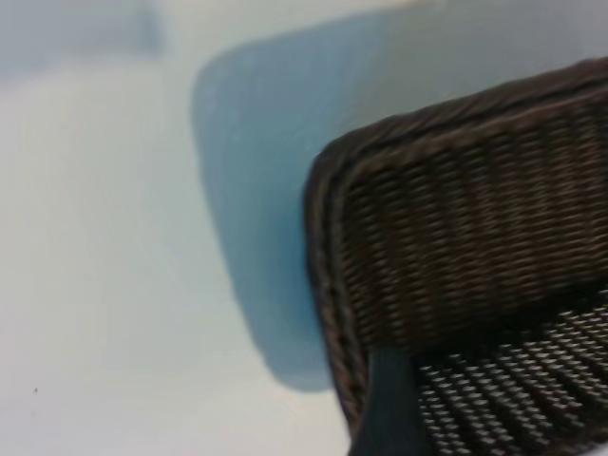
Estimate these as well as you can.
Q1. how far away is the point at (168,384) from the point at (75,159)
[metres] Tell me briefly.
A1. approx 0.148 m

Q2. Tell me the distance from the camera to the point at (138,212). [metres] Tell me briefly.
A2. 0.278 m.

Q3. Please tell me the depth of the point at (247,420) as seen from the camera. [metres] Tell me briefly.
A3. I'd estimate 0.335 m.

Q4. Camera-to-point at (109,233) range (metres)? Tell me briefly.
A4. Depth: 0.276 m.

